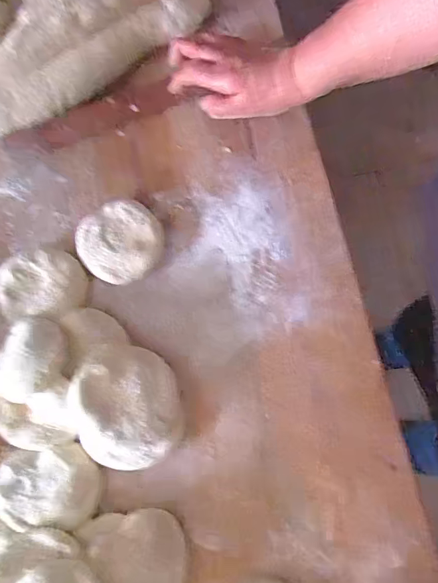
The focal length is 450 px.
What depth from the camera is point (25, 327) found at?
465 mm

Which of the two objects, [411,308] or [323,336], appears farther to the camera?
[411,308]

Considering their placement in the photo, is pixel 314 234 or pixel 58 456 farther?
pixel 314 234

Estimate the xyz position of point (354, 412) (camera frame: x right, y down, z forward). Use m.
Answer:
(0.139, 0.124, 0.457)

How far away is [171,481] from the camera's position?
0.449 meters

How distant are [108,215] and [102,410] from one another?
21.8 centimetres

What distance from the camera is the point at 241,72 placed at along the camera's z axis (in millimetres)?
463

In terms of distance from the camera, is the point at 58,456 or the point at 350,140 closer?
the point at 58,456

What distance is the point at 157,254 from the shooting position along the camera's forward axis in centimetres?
50.3

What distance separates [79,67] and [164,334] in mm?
340

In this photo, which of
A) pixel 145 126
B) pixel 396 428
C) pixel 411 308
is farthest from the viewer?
pixel 411 308

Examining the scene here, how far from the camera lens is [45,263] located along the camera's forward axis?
0.499 meters

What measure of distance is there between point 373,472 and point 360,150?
107.8 cm

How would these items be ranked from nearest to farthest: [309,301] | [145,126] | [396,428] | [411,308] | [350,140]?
1. [396,428]
2. [309,301]
3. [145,126]
4. [411,308]
5. [350,140]

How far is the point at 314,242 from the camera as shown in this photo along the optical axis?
1.669 ft

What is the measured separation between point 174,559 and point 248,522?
7.8 centimetres

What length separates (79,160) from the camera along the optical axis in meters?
0.542

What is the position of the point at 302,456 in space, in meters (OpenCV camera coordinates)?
(0.084, 0.167, 0.451)

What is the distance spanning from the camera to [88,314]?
1.588 feet

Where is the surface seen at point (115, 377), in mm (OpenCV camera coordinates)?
(-104, 87, 446)

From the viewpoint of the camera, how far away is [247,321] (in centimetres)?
49.2

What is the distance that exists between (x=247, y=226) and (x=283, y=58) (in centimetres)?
17.9

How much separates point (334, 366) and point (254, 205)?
0.208 meters
